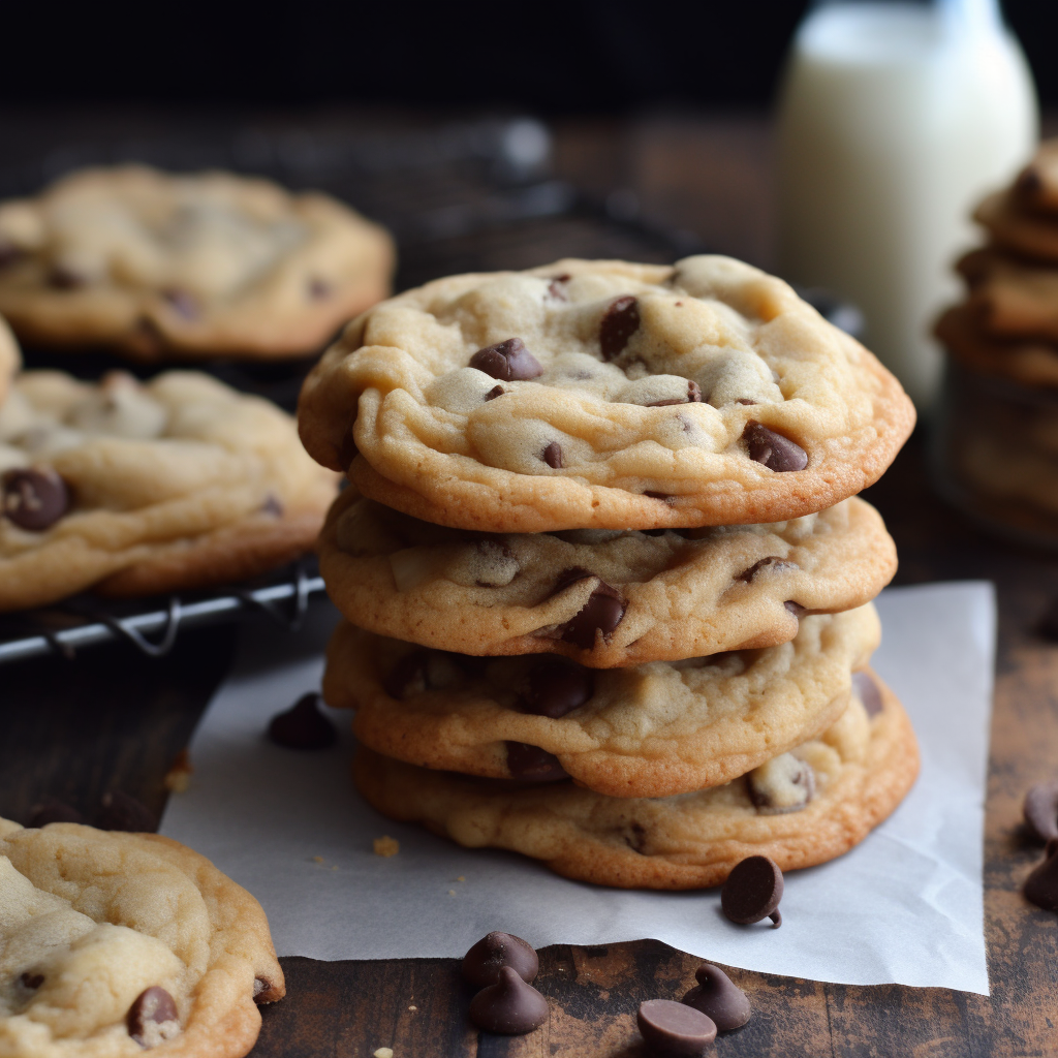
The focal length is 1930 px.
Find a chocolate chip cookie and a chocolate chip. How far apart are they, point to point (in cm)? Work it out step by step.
Chocolate chip cookie: pixel (604, 400), depth ≈ 28.8 cm
Chocolate chip: pixel (508, 1005), depth ≈ 27.0 cm
Gap in the image plane ≈ 8.7 cm
Depth gap = 28.8 - 27.0 = 1.8 cm
Total distance = √(gap in the image plane² + depth gap²) = √(8.7² + 1.8²) = 8.9 cm
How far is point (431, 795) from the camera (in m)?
0.306
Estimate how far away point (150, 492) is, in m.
0.343
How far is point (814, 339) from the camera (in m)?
0.298
